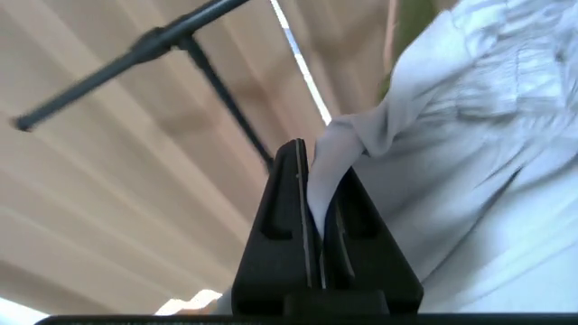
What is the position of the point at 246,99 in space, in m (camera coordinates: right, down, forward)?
(-0.089, -0.133, 0.639)

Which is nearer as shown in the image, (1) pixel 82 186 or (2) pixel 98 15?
(2) pixel 98 15

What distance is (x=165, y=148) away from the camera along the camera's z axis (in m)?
0.69

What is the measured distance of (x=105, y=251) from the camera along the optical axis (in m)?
0.89

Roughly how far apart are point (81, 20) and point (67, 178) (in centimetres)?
38.8

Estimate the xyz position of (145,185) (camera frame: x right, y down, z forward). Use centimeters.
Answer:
(-36.2, 6.4, 74.9)

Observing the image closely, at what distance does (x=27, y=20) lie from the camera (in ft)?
1.59

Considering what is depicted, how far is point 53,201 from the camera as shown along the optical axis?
736 mm

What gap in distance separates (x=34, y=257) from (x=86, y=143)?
491mm

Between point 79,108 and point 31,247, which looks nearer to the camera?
point 79,108

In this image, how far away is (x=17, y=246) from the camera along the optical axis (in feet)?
2.68

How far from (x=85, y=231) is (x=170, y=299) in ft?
1.59

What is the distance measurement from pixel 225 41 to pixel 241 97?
11.9 centimetres

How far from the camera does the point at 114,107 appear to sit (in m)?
0.61

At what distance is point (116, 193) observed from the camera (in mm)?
749

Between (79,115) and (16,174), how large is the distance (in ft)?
0.79

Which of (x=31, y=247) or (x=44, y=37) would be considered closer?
(x=44, y=37)

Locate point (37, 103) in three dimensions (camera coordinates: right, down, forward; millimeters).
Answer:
(-497, -114, 578)

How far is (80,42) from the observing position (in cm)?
51.8

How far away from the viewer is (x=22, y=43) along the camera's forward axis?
0.51 meters

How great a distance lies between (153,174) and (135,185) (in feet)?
0.19
